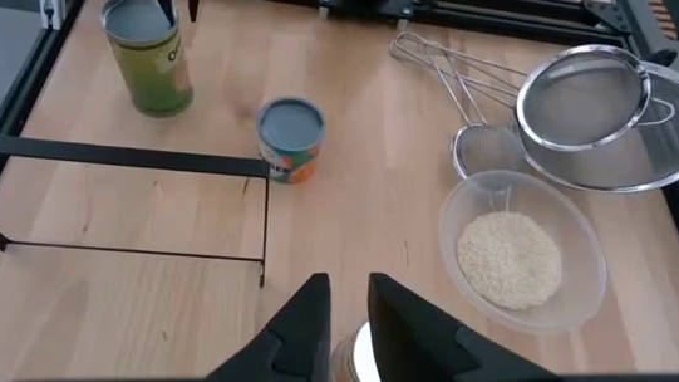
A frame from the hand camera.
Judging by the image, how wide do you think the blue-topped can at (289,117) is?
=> 2.3 inches
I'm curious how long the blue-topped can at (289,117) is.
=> 3.3 inches
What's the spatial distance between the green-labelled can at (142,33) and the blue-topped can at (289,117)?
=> 5.8 inches
